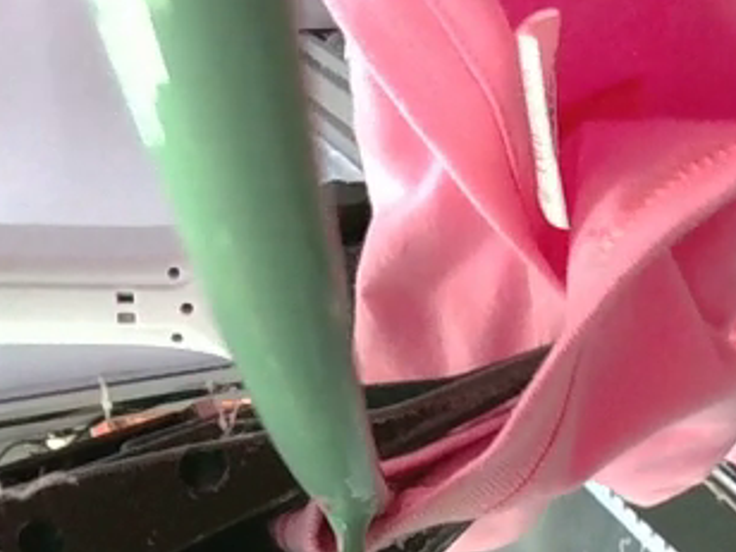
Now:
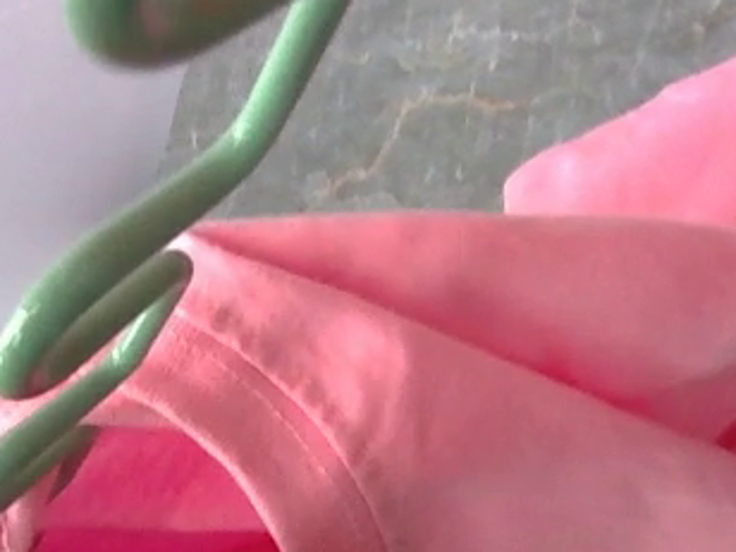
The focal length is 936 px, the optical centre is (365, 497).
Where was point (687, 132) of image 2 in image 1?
out of view
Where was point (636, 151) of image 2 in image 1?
out of view
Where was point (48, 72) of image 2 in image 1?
out of view
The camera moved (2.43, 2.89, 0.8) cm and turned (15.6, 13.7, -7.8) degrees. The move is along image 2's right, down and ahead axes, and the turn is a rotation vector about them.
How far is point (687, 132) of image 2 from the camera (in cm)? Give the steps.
In image 1: out of view, so can't triangulate
Depth ≈ 31.3 cm
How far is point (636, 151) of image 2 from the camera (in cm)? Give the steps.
In image 1: out of view, so can't triangulate
Depth ≈ 32.8 cm
